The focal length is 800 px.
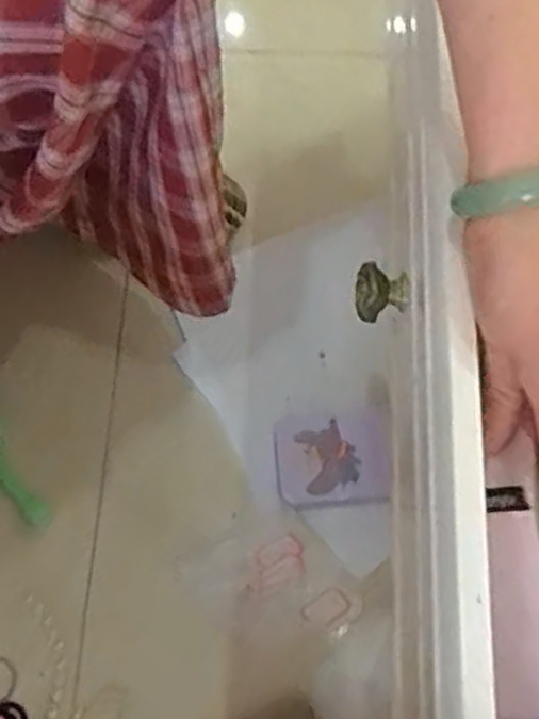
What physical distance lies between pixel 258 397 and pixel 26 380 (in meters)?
0.184

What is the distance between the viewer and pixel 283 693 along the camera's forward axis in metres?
0.535

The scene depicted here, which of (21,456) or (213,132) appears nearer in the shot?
(213,132)

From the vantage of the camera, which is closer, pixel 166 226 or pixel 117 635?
pixel 166 226

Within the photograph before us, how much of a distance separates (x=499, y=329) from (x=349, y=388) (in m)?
0.308

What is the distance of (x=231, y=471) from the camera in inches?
23.75

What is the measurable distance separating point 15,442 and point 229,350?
0.584 ft

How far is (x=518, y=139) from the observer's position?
299 mm

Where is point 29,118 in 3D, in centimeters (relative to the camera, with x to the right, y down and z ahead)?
(-10.6, -10.6, 35.0)

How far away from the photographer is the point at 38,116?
1.150 ft

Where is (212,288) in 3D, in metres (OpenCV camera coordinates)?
(-0.035, -0.044, 0.495)

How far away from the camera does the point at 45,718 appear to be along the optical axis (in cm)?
53.5

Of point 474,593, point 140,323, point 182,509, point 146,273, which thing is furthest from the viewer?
point 140,323

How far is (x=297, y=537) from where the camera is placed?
22.89 inches

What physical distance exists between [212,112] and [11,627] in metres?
0.392

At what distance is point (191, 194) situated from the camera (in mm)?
403

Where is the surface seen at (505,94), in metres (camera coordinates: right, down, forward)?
(0.086, -0.096, 0.294)

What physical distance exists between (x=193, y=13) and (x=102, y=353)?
1.245 ft

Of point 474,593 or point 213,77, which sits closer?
point 474,593

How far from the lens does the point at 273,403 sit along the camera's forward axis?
61.6cm

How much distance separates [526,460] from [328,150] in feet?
1.370

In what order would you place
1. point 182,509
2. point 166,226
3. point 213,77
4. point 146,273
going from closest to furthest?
1. point 213,77
2. point 166,226
3. point 146,273
4. point 182,509

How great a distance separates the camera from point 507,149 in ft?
0.996
